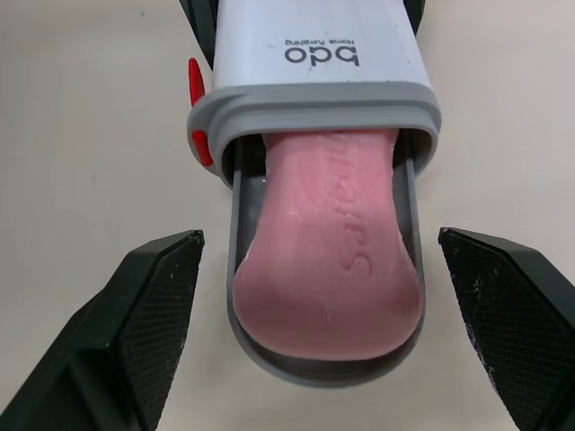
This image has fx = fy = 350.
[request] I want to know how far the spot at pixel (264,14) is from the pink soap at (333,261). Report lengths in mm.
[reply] 83 mm
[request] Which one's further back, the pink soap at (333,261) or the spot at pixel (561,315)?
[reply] The pink soap at (333,261)
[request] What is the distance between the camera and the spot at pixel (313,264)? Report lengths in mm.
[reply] 88 mm
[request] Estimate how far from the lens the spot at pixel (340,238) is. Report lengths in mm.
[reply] 90 mm
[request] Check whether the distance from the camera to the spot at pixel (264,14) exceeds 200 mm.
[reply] No
